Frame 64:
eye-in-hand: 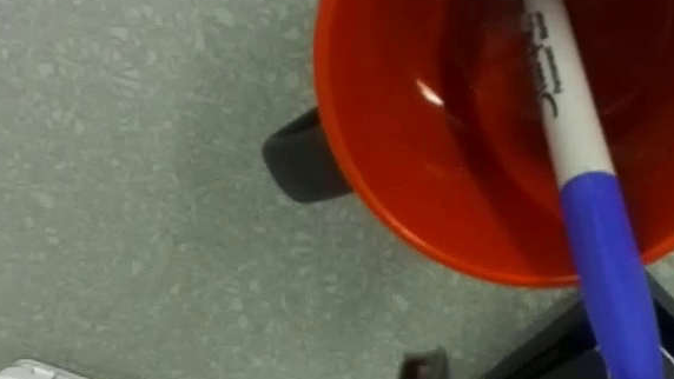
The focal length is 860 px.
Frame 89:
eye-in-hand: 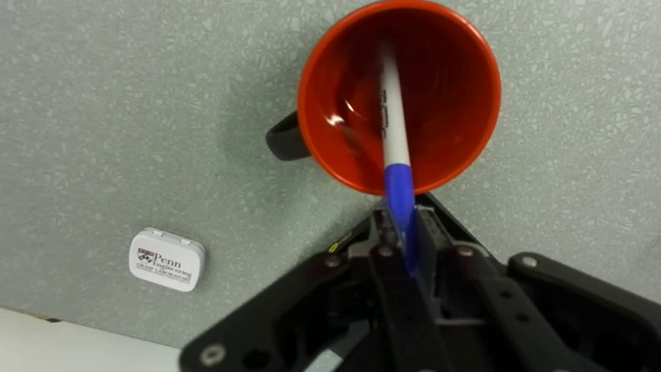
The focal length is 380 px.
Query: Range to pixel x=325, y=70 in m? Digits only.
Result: 0.196
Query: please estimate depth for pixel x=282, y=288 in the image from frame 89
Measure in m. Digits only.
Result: 0.108
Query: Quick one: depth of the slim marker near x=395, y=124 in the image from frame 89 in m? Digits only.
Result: 0.189
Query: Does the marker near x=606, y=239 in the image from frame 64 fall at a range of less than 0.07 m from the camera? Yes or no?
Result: No.
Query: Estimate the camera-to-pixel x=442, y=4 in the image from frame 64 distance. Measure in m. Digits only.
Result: 0.234
